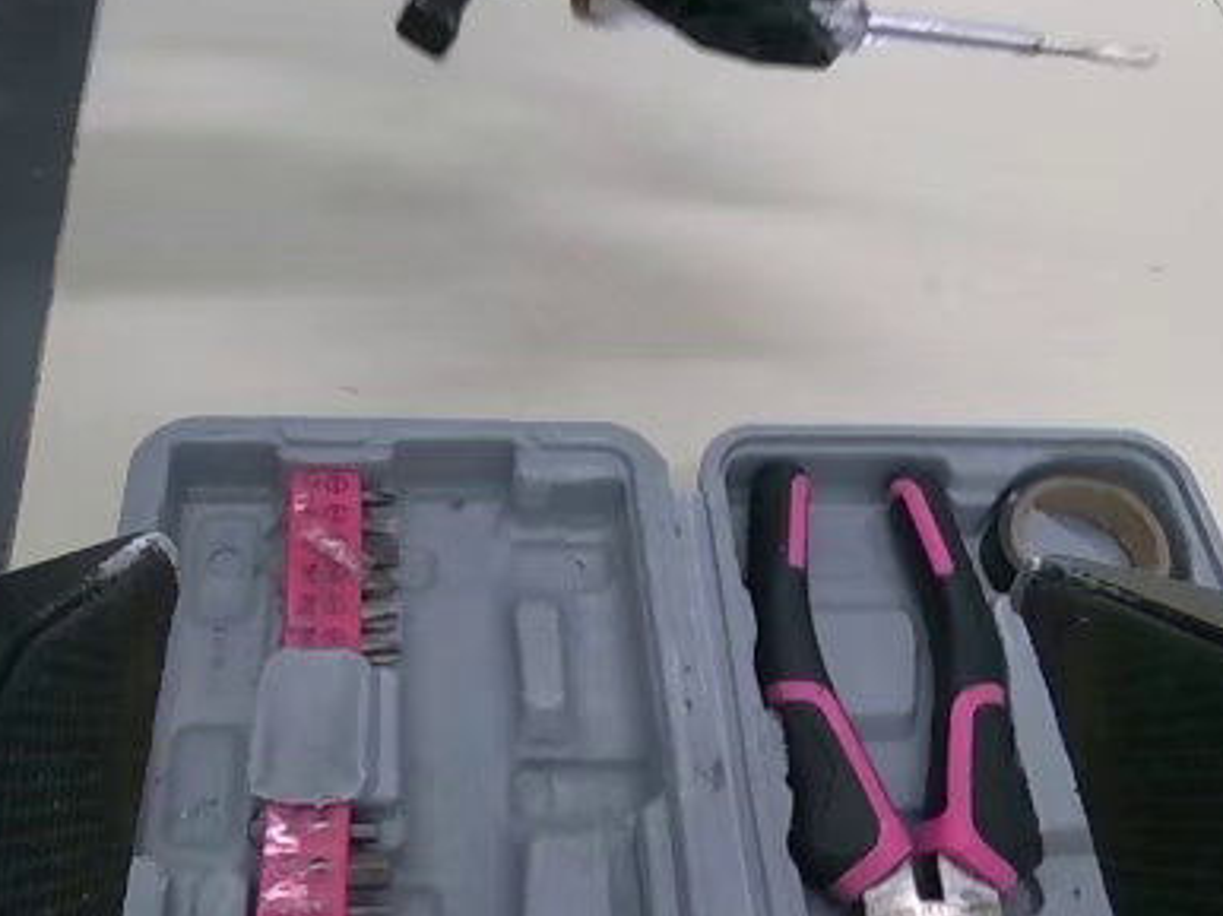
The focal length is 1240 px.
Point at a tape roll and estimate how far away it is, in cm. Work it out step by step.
Pixel: (1062, 511)
Edge pixels: (983, 536), (1160, 519)
Apparent size = √((1160 - 983)² + (536 - 519)²) = 178 px
Actual size ≈ 4.3 cm
Distance from the camera = focal length × actual size / apparent size = 1240 × 4.3 / 178 = 30.0 cm
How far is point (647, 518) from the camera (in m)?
0.268
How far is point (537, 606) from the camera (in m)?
0.265
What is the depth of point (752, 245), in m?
0.354
